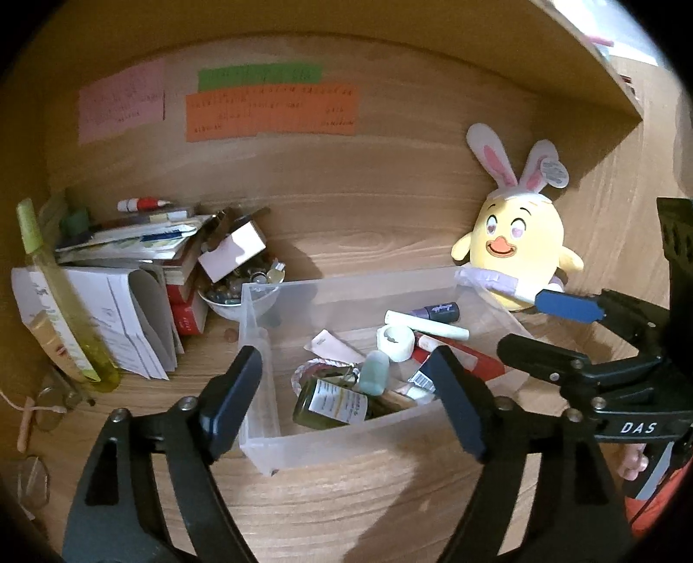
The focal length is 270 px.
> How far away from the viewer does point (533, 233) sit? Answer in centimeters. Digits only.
28.1
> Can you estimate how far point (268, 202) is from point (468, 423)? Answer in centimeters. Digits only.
32.0
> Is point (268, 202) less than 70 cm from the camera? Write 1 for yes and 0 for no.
1
